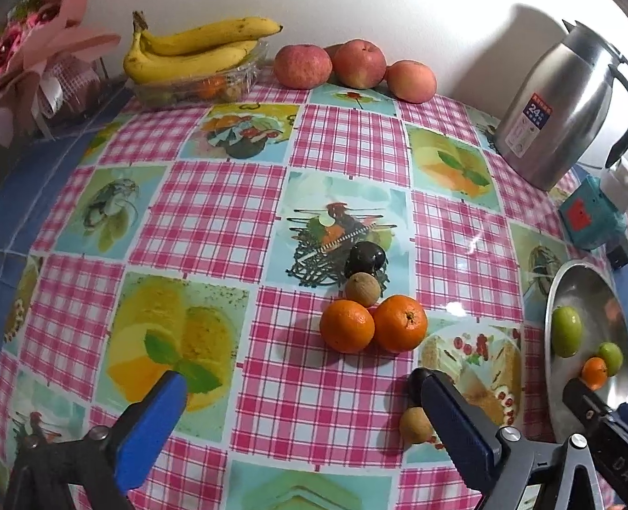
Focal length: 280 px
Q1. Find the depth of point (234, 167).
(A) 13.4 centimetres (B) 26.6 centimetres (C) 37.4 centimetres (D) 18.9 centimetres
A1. B

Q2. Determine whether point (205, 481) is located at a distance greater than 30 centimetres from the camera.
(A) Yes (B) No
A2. B

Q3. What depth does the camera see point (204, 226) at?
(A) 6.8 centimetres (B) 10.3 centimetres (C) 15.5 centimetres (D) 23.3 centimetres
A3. D

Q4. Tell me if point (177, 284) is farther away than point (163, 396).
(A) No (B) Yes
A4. B

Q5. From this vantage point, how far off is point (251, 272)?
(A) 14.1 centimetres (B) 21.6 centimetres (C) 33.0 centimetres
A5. B

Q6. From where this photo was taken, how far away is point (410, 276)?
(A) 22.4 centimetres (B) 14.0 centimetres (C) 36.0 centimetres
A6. A

